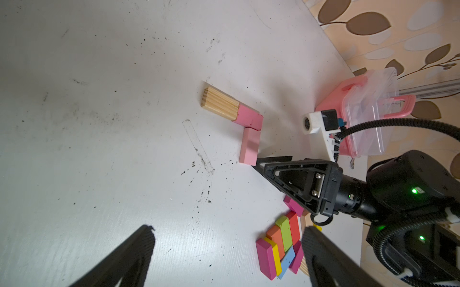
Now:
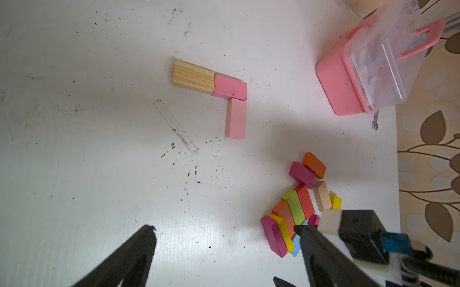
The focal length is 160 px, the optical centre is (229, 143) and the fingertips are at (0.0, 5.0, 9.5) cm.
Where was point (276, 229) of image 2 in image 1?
[269, 252]
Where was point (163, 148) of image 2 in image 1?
[185, 165]
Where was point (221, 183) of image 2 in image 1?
[228, 204]
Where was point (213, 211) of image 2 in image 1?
[218, 231]
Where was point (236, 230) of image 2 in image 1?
[234, 251]
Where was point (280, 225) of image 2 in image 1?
[273, 248]
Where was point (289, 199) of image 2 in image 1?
[282, 225]
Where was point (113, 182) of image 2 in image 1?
[135, 194]
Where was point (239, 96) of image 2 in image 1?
[255, 126]
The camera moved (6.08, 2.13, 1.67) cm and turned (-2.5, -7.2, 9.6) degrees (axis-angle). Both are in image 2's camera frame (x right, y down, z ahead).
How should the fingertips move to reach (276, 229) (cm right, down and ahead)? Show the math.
Match in image 1: (269, 252)
Lens distortion: small
With the camera's turn undone = (269, 252) rotated by (2.5, 7.2, -9.6) degrees = (307, 237)
Parallax in x = 307 − 276 = 31 px
Pixels from centre = 307 − 229 = 78 px
Depth = (focal length × move right − pixels from centre × move ahead) / parallax = (160 × 6.08 − 78 × 1.67) / 31 = (972.8 − 130.26) / 31 = 842.54 / 31 = 27.2 cm
Right of the camera ≈ 8.0 cm
Down from the camera ≈ 13.8 cm
From the fingertips = (right, down, depth) − fingertips = (8.0, 13.8, 27.2) − (0.0, 5.0, 9.5) = (8.0, 8.8, 17.7) cm
Would the fingertips close on that exact spot? no
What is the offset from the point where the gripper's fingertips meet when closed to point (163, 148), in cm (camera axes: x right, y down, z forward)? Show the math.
Match in image 1: (185, 165)
Lens distortion: small
With the camera's turn undone = (185, 165) rotated by (2.5, 7.2, -9.6) degrees = (210, 163)
Parallax in x = 210 − 163 = 47 px
Pixels from centre = 210 − 229 = -19 px
Depth = (focal length × move right − pixels from centre × move ahead) / parallax = (160 × 6.08 − (-19) × 1.67) / 47 = (972.8 − (-31.73)) / 47 = 1004.53 / 47 = 21.4 cm
Right of the camera = (x − centre x) × depth / focal length = (163 − 229) × 21.4 / 160 = -8.8 cm
Down from the camera = (y − centre y) × depth / focal length = (148 − 143) × 21.4 / 160 = 0.7 cm
From the fingertips = (right, down, depth) − fingertips = (-8.8, 0.7, 21.4) − (0.0, 5.0, 9.5) = (-8.8, -4.3, 11.9) cm
Would the fingertips close on that exact spot? no
